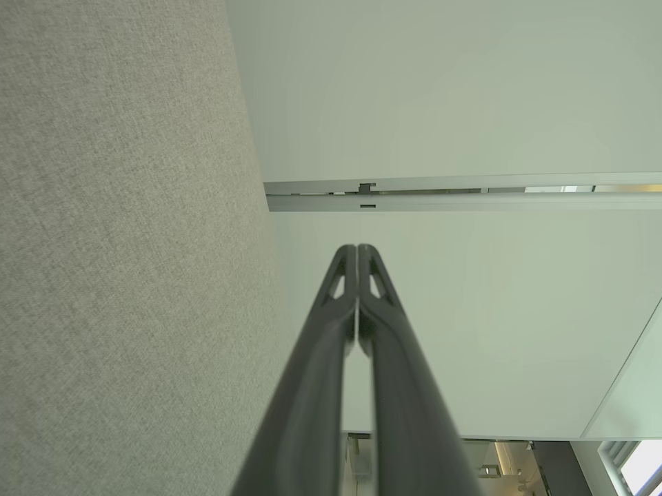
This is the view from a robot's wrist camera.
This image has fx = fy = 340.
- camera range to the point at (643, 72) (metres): 0.539
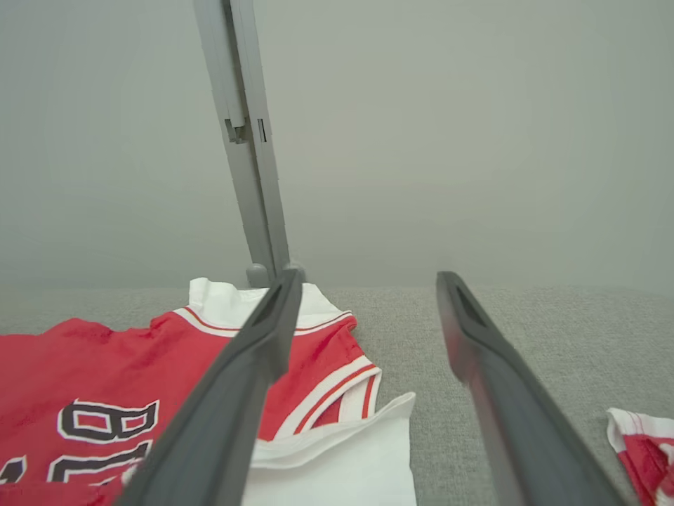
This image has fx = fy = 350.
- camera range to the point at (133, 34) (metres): 0.512
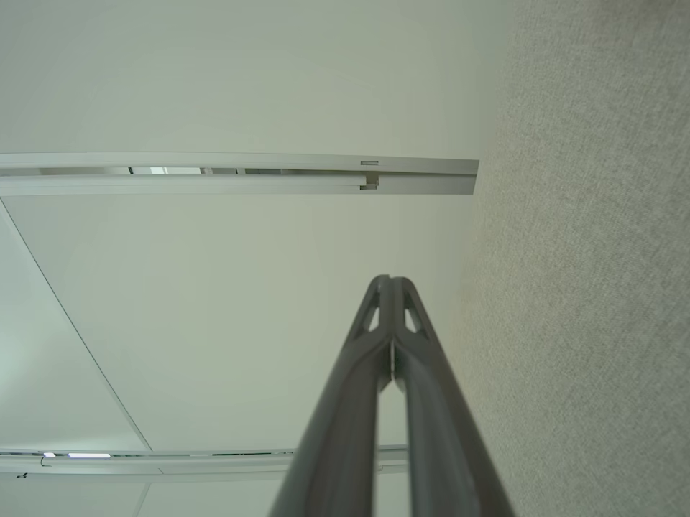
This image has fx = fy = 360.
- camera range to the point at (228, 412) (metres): 0.925
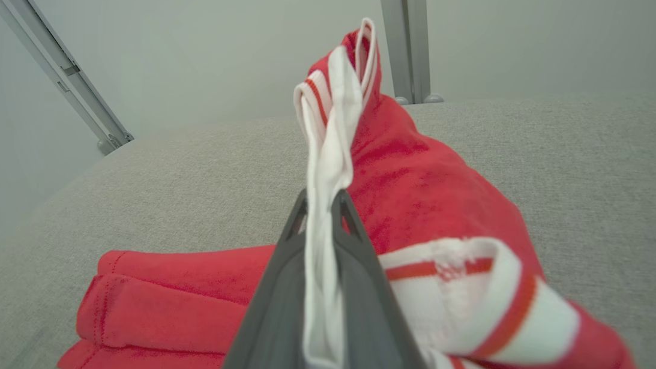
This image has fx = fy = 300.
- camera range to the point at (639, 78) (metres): 0.482
